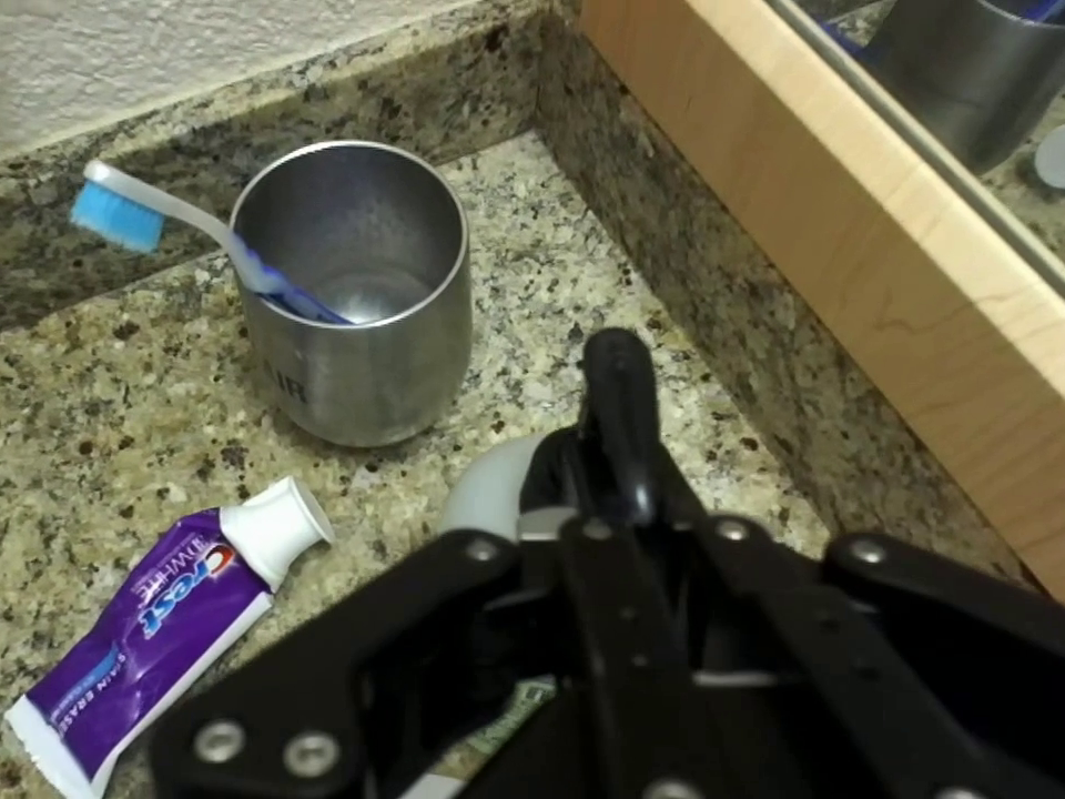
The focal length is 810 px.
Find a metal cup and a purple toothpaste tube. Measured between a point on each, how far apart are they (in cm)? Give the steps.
Metal cup: pixel (364, 355), depth ≈ 26.4 cm
Purple toothpaste tube: pixel (170, 633), depth ≈ 28.7 cm
Difference in the image plane ≈ 12.0 cm
Depth difference = 28.7 - 26.4 = 2.3 cm
Distance = √(difference in the image plane² + depth difference²) = √(12.0² + 2.3²) = 12.2 cm
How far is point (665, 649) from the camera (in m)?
0.093
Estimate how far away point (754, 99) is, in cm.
29.1
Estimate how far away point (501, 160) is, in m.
0.432
